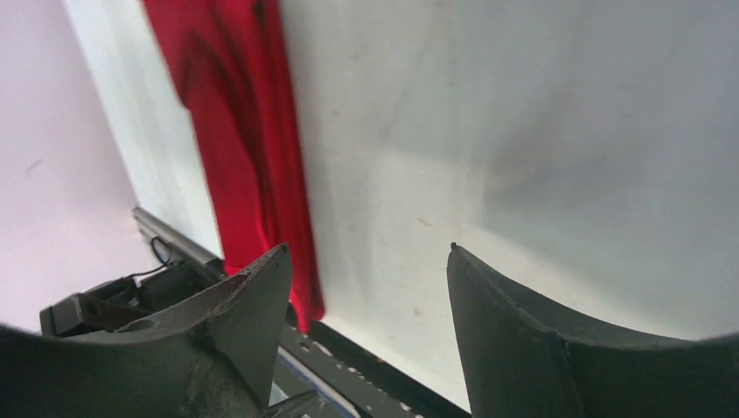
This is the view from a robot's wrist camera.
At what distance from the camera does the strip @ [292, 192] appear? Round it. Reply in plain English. Looks like 25 cm.
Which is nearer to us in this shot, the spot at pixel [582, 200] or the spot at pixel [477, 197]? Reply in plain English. Pretty sure it's the spot at pixel [582, 200].
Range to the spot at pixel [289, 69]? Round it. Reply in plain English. Looks like 22 cm.
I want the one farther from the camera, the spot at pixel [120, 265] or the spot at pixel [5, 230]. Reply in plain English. Looks like the spot at pixel [120, 265].
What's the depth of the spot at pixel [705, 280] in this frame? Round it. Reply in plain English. I'd estimate 11 cm.
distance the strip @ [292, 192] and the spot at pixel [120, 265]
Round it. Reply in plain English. Best guess: 68 cm.
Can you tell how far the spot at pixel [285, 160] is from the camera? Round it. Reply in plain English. Somewhere near 24 cm.
